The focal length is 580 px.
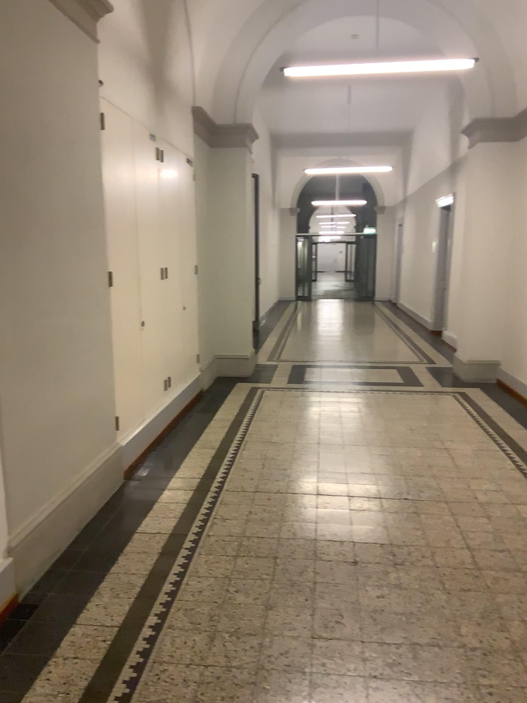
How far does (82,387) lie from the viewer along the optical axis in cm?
331

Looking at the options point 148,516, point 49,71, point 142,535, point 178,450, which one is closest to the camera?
point 49,71

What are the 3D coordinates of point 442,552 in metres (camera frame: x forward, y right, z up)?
(3.01, 0.93, -1.08)

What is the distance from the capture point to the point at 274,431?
4.98 m

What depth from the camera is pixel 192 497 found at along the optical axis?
369 centimetres

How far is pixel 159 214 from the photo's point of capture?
15.7 ft

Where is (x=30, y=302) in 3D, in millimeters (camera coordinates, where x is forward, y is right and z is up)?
(2689, -1074, 193)

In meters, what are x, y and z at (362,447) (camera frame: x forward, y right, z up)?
(4.57, 0.78, -0.82)

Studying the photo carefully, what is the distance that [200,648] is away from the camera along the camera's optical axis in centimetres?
229

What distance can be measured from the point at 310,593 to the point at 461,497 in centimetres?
147

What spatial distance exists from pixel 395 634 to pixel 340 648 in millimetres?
245

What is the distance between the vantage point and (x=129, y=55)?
4.05 metres

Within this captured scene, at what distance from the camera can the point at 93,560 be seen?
2.91m

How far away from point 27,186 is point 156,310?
2210 millimetres

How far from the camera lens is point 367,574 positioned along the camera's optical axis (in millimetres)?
2801

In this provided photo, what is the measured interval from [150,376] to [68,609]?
2.35 metres

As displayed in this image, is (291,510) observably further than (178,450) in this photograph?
No

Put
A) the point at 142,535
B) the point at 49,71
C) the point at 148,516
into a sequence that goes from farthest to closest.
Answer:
1. the point at 148,516
2. the point at 142,535
3. the point at 49,71

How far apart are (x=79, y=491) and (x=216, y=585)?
1.00 meters

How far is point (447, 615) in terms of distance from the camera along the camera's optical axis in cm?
248

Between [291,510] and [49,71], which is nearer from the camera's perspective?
[49,71]

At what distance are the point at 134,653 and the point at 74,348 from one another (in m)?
1.59
